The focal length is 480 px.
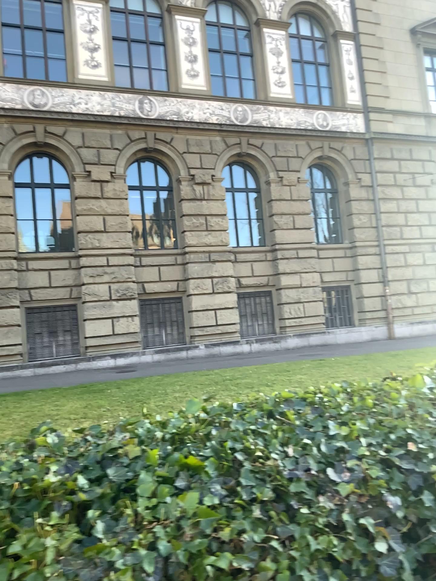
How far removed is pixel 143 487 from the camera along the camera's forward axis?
1.28m

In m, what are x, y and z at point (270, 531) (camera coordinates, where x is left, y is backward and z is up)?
(-0.13, -1.19, -0.61)

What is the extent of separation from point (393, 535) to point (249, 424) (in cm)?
52

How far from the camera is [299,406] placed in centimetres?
176

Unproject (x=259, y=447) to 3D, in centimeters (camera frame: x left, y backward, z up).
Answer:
(-13, -146, -49)

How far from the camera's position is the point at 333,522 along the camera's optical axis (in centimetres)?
125

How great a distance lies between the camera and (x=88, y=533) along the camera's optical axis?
1153 millimetres

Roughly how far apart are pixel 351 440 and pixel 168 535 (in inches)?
26.3

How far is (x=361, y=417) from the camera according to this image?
1.67m

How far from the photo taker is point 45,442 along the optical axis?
4.94 feet

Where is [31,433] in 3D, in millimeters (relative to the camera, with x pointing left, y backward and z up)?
(624, -1622, -504)

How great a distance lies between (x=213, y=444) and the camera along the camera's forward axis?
58.0 inches

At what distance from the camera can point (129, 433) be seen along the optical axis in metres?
1.64

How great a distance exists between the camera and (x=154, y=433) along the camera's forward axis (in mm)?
1598

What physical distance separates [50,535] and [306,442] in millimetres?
774
